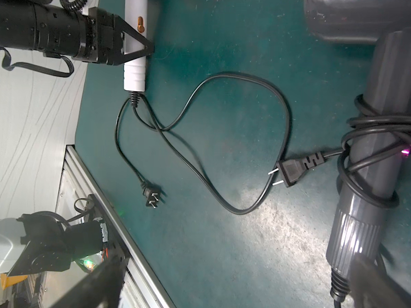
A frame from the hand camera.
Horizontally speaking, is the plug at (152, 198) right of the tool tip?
nope
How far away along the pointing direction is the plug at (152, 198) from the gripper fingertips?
23.7 centimeters
